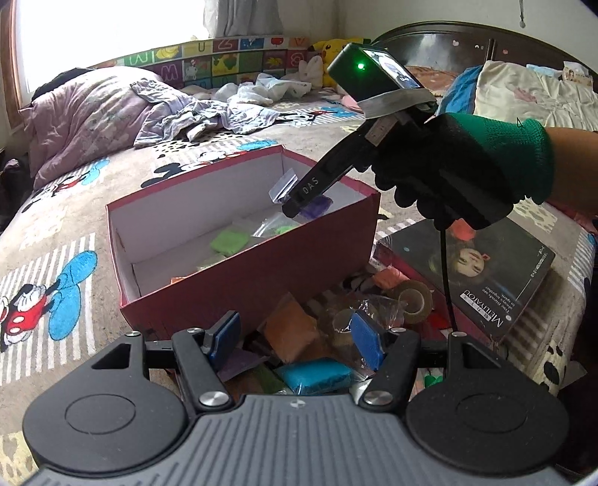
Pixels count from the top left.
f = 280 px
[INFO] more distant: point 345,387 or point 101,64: point 101,64
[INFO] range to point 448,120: 17.2 cm
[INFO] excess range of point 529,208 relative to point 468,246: 14.7 cm
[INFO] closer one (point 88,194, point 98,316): point 98,316
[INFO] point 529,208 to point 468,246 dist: 35.8 cm
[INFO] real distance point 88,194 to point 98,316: 47.6 cm
